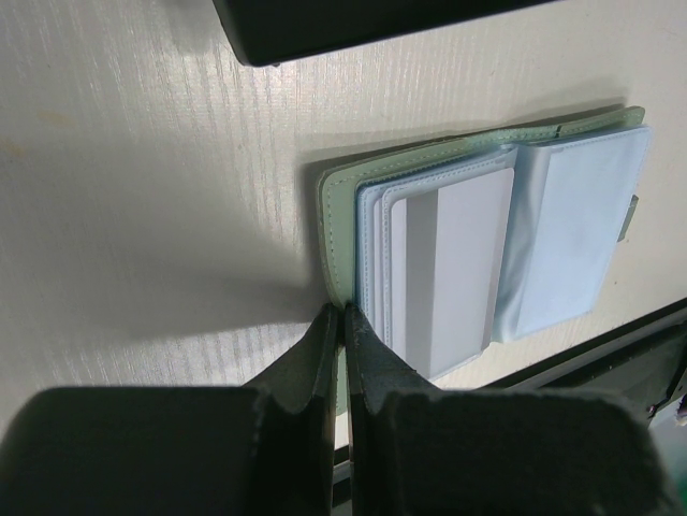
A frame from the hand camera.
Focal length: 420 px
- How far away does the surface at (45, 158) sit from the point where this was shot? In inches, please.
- 3.6 inches
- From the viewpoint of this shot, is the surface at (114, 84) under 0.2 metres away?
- yes
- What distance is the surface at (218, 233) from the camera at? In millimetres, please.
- 120 millimetres
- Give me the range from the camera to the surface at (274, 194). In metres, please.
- 0.122 metres
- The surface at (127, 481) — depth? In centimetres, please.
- 3.0 centimetres
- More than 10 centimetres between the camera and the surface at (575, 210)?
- yes
